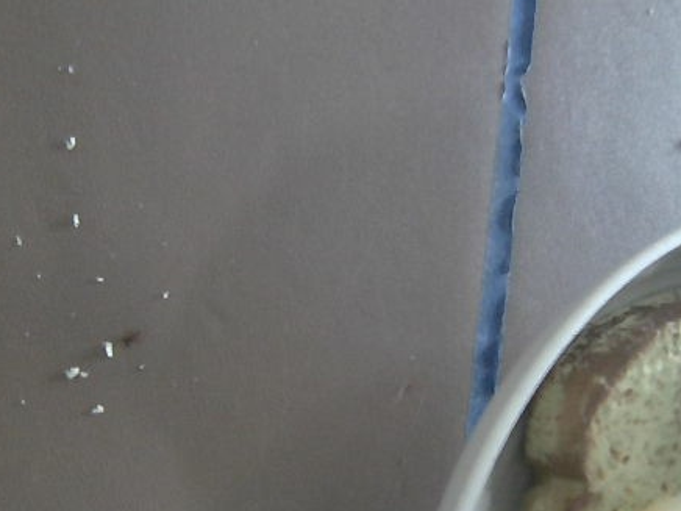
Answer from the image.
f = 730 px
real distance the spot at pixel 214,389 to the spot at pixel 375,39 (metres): 0.11
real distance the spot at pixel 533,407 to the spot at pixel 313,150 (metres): 0.09
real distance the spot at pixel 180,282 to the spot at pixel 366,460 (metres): 0.08
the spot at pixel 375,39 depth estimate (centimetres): 22
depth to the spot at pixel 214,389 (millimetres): 197
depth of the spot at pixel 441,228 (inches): 9
